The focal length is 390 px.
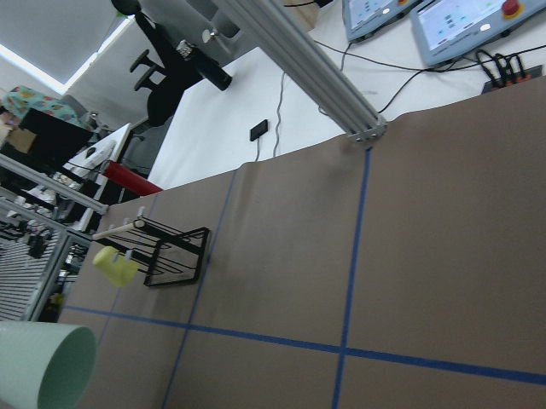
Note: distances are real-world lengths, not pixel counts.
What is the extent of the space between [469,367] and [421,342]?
62mm

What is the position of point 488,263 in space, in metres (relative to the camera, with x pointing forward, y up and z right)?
(0.478, -0.074, 0.262)

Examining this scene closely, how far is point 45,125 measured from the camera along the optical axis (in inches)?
80.54

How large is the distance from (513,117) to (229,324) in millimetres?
581

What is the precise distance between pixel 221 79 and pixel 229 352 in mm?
1115

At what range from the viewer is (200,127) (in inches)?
60.62

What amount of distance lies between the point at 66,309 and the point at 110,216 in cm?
35.8

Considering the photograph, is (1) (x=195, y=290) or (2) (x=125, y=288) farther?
(2) (x=125, y=288)

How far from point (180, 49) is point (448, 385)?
4.563 ft

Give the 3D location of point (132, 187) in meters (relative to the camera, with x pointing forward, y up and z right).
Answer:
(1.436, 0.055, -0.513)

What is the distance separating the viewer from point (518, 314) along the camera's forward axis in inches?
17.01

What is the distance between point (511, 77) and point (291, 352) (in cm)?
57.7

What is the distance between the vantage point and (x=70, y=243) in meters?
2.024

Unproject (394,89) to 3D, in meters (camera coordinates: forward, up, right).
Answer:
(0.891, 0.258, 0.274)

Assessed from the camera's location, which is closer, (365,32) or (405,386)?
(405,386)

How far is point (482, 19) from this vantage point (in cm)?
76.8

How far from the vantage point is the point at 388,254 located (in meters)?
0.581

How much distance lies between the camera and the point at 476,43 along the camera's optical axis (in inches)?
29.66

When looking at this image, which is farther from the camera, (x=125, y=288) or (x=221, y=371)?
(x=125, y=288)

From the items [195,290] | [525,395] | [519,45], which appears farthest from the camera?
[195,290]

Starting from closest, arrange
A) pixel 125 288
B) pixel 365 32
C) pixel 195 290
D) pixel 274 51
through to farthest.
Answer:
pixel 274 51
pixel 195 290
pixel 365 32
pixel 125 288

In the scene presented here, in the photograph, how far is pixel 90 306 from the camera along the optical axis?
124.4cm

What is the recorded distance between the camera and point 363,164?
27.54 inches
